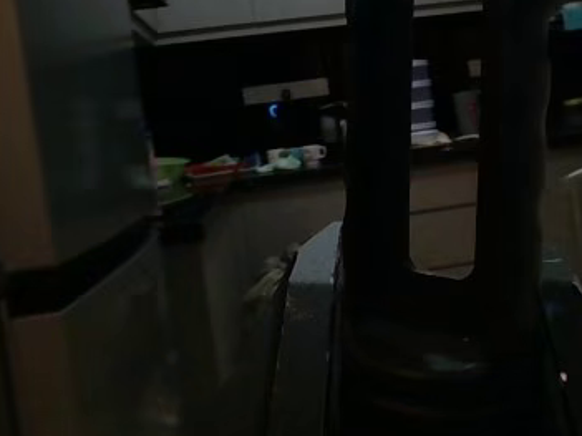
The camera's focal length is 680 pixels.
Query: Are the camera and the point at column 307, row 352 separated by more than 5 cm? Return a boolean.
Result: True
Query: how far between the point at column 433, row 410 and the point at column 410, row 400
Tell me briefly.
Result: About 0.3 cm, straight-line.
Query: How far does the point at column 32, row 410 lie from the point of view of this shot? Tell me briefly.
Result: Estimated at 60.5 cm.
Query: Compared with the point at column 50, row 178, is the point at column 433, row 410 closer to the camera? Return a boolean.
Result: True
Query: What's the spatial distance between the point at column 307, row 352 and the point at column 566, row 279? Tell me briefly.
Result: Roughly 3.4 cm in a straight line.
